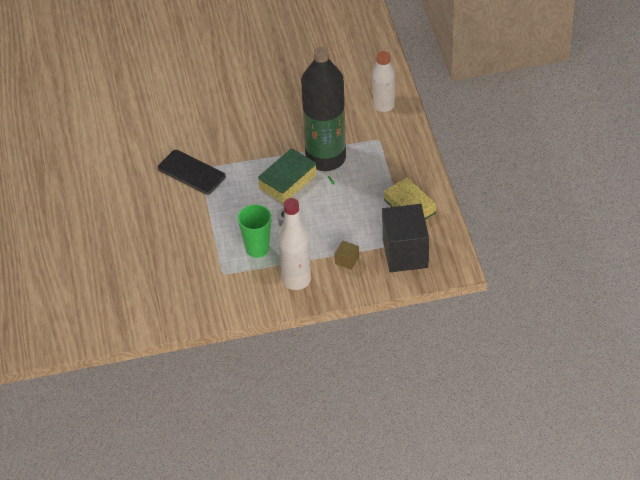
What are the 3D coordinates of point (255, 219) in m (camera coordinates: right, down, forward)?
(-0.132, -0.042, 3.761)

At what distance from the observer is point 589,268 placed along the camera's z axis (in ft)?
16.015

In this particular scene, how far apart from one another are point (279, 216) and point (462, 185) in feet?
4.464

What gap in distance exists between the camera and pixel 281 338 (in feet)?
15.628

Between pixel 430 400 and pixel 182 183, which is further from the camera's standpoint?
pixel 430 400

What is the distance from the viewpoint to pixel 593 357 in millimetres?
4691

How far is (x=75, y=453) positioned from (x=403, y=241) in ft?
4.230

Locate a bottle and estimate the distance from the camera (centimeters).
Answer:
[324,112], 378.7 centimeters

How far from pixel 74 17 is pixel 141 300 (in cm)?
87.1

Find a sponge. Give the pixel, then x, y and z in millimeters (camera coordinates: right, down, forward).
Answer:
[409,197], at (187, -89, 3827)

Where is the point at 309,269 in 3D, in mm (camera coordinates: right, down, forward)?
(-21, 60, 3700)

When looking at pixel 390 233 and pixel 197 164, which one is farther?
pixel 197 164

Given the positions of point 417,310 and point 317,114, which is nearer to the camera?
point 317,114

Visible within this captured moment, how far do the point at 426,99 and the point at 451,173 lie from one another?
298 mm

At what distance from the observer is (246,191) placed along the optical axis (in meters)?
3.895

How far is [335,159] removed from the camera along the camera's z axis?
3905 millimetres

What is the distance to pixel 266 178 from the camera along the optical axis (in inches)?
152.20

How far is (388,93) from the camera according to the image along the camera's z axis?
3.993 m

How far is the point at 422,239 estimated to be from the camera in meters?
3.670
